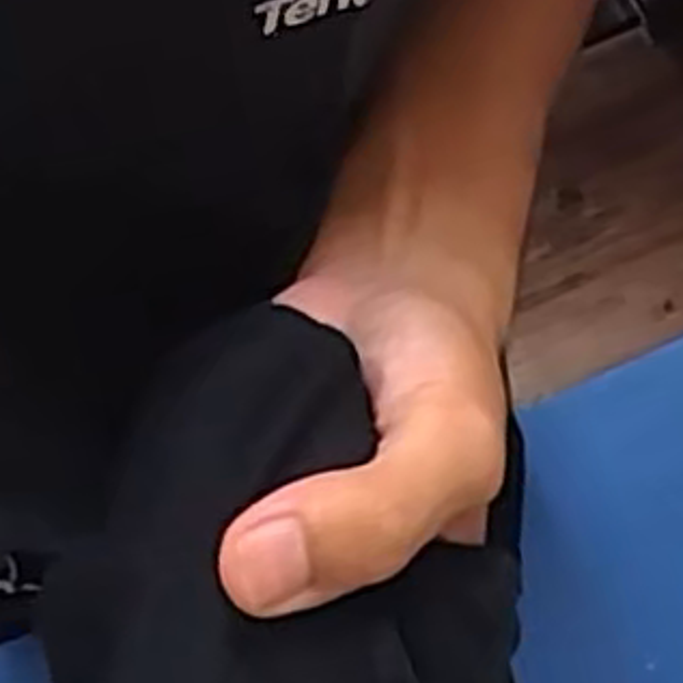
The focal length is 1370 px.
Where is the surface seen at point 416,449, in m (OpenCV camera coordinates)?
(0.014, 0.020, 0.258)

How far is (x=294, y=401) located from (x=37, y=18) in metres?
0.16

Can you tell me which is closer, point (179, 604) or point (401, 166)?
point (179, 604)

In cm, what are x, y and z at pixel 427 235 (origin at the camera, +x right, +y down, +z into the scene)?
(2.1, -2.6, 34.0)

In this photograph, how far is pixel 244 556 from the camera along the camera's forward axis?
0.24 m

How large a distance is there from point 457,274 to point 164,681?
0.422 feet

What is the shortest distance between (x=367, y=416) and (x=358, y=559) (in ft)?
0.13

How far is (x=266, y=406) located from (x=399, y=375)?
2.9 centimetres

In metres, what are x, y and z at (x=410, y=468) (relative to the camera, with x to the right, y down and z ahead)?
(0.013, 0.023, 0.251)

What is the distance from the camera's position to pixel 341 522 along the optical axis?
9.47 inches

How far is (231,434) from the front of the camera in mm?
262

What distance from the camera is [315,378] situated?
26.7 cm

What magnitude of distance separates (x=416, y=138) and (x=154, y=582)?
0.534ft

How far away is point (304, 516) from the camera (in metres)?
0.24

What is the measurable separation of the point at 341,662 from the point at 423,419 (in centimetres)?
4.8

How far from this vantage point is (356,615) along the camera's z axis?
25.1 centimetres

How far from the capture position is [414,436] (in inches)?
10.30

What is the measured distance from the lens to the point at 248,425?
0.863 feet

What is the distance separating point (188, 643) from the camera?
246 millimetres
